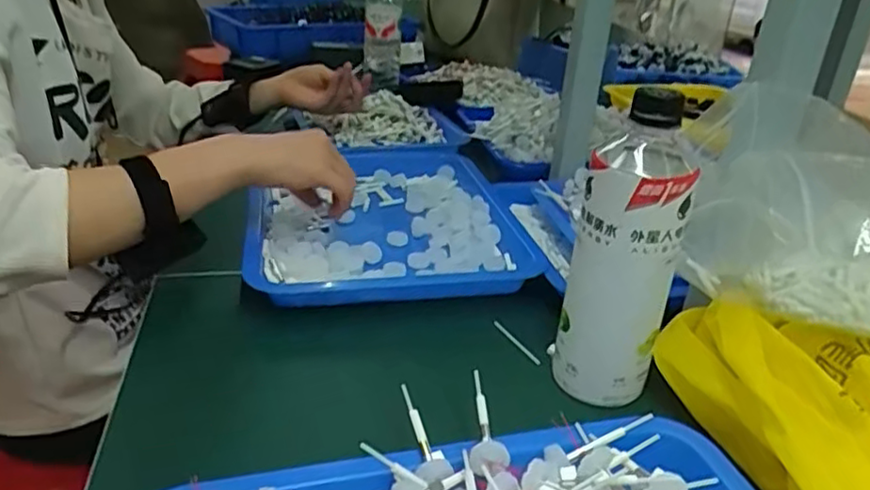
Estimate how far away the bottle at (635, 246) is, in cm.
43.7
